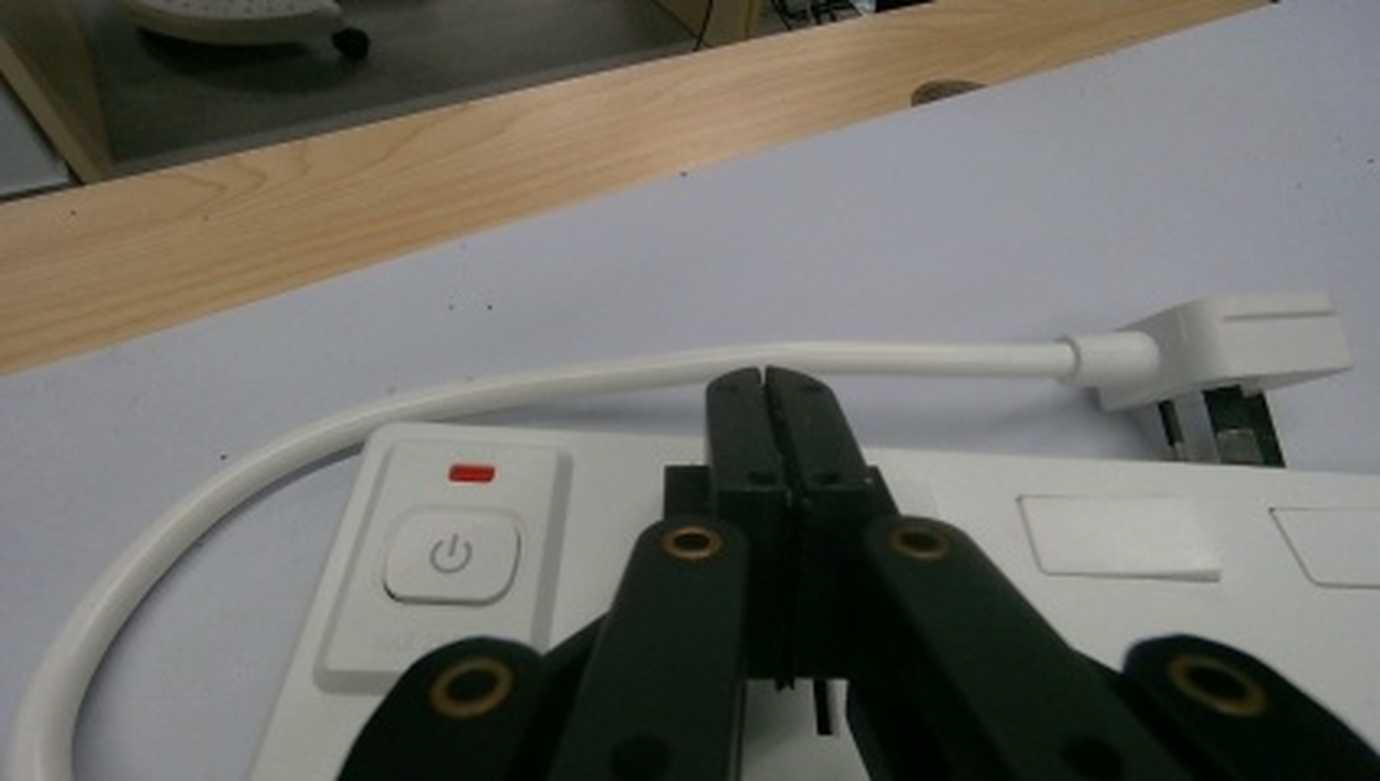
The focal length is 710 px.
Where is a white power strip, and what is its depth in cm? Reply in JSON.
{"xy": [1225, 554], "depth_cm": 11.1}
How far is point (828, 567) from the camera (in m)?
0.076
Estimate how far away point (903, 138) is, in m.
0.226
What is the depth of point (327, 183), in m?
0.223
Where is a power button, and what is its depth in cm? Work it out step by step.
Pixel: (454, 554)
Opposite edges: (388, 556), (519, 556)
Span in the image = 519 - 388 = 131 px
Actual span ≈ 1.8 cm
Depth = focal length × actual span / span in the image = 710 × 1.8 / 131 = 9.8 cm
